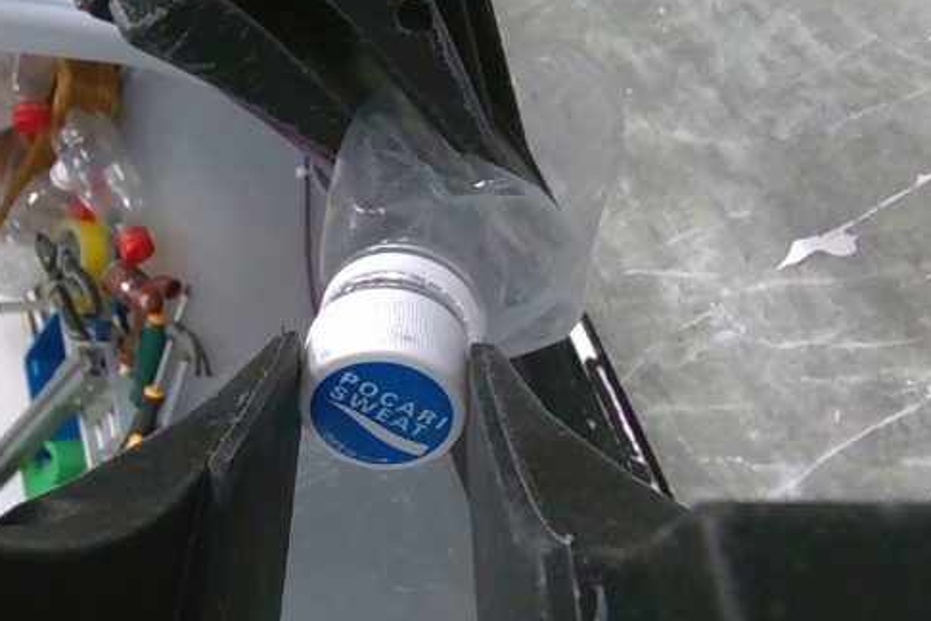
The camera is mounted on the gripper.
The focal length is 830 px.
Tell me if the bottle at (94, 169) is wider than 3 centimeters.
yep

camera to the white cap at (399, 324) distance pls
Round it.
14 centimeters

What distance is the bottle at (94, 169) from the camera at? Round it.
80 centimeters

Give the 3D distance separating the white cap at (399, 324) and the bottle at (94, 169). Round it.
73 centimeters

